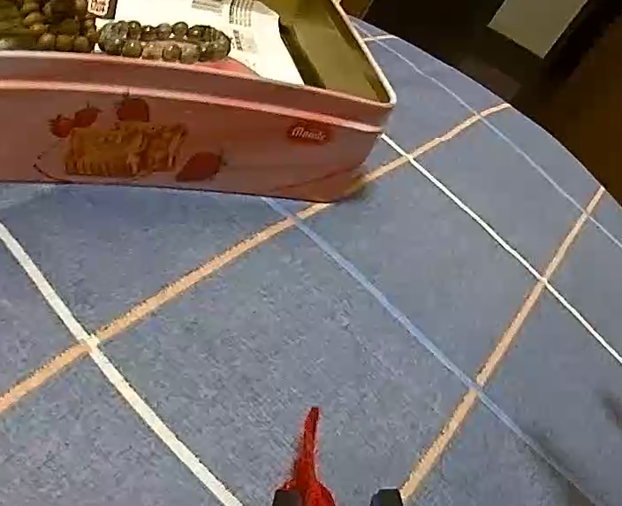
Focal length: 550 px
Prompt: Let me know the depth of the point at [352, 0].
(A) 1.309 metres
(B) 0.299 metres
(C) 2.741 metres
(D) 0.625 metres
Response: (A)

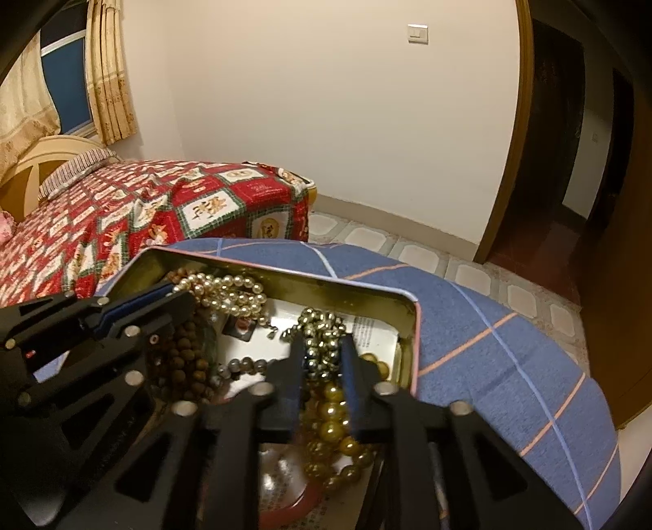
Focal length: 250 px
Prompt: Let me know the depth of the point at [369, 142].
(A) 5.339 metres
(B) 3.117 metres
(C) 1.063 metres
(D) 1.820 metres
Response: (C)

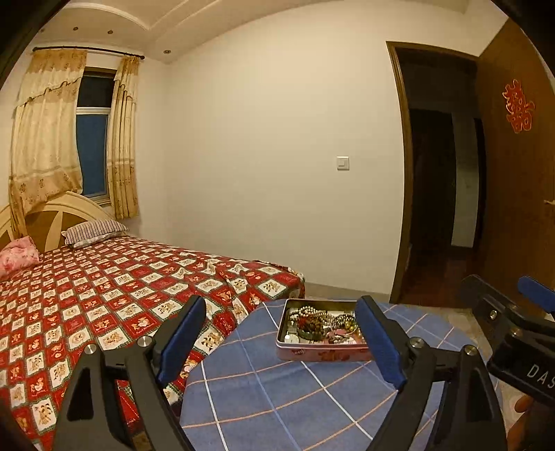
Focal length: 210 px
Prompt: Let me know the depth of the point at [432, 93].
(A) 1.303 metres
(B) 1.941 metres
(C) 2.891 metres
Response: (B)

